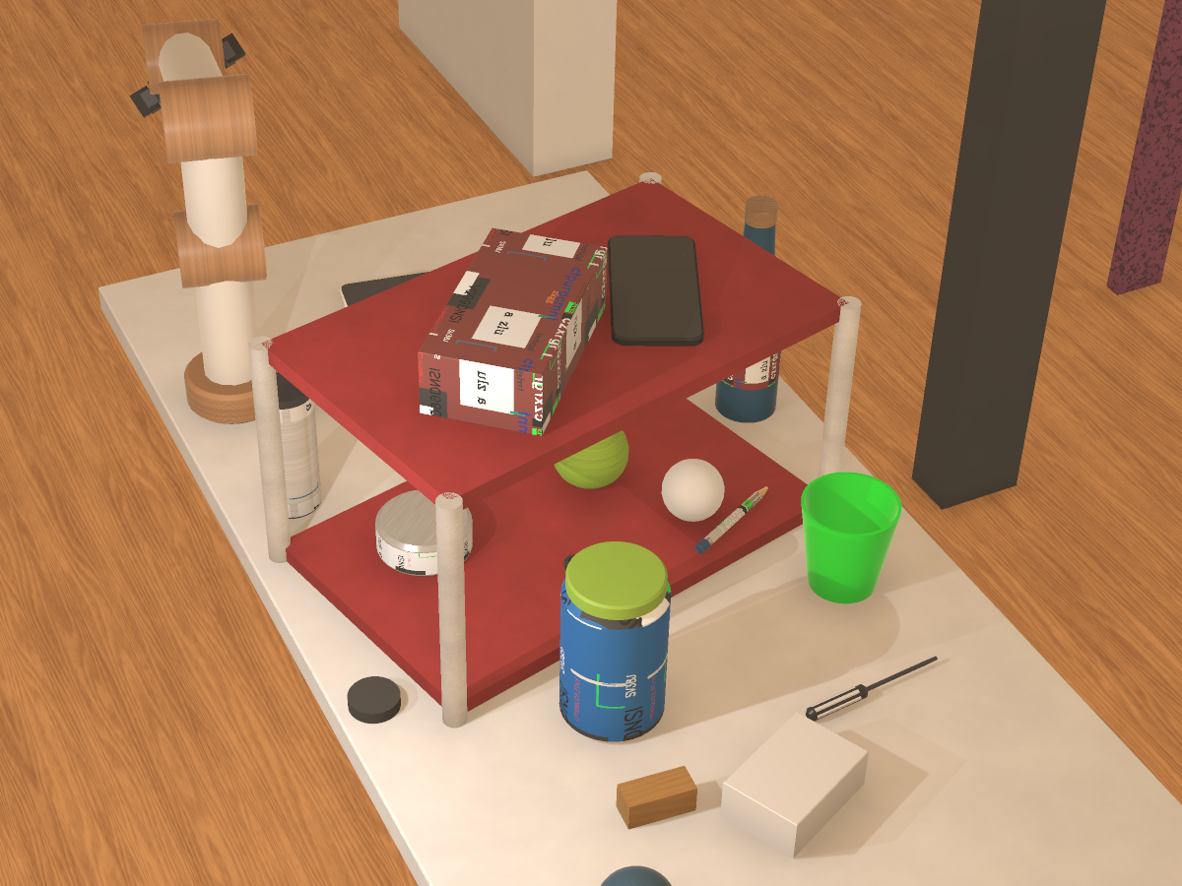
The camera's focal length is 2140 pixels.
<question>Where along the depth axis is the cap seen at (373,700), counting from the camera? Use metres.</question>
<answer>1.76 m.</answer>
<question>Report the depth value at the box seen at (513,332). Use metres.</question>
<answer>Roughly 1.68 m.</answer>
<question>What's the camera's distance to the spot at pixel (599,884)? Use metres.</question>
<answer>The spot at pixel (599,884) sits about 1.62 m away.</answer>
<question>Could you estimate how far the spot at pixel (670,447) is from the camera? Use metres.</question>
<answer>That's 2.02 m.</answer>
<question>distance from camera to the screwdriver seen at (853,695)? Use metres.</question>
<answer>Roughly 1.77 m.</answer>
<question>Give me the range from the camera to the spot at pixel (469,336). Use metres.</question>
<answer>Roughly 1.68 m from the viewpoint.</answer>
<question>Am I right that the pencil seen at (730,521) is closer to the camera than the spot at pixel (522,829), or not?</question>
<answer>Nope</answer>
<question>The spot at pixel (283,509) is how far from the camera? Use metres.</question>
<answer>Depth: 1.87 m.</answer>
